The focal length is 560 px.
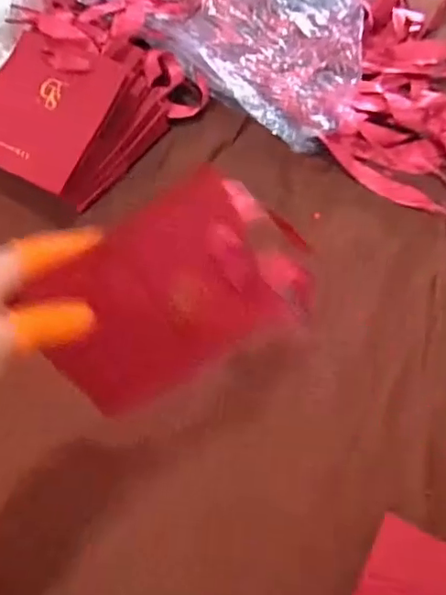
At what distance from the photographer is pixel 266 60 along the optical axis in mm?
585

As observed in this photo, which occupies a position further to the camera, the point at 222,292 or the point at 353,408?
the point at 353,408

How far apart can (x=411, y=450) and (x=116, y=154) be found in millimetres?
380

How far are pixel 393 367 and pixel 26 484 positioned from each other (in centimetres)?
31.1

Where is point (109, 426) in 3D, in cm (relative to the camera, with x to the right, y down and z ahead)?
(-9.4, 10.7, 47.3)

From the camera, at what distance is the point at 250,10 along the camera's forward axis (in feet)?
2.004

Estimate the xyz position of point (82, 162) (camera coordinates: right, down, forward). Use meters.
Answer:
(-0.132, -0.127, 0.522)

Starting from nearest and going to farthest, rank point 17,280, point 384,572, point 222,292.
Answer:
point 17,280, point 222,292, point 384,572

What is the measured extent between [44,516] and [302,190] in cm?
37.8

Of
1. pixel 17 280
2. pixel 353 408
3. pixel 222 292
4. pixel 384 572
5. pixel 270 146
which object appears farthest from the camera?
pixel 270 146

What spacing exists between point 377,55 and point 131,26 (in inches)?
10.90

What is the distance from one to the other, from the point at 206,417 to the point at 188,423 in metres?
0.016

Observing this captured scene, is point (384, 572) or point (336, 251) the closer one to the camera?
point (384, 572)

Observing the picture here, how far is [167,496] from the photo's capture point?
45.3cm

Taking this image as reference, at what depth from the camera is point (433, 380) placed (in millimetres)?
469

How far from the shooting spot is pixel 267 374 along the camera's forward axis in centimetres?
47.4

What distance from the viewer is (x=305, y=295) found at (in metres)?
0.432

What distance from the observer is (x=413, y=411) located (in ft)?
1.498

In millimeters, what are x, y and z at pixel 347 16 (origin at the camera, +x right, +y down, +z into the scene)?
(137, -308, 600)

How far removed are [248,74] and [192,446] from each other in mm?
371

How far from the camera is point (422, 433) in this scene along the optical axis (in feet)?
1.487

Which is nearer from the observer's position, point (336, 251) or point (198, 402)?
point (198, 402)

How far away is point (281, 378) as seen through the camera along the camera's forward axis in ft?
1.553
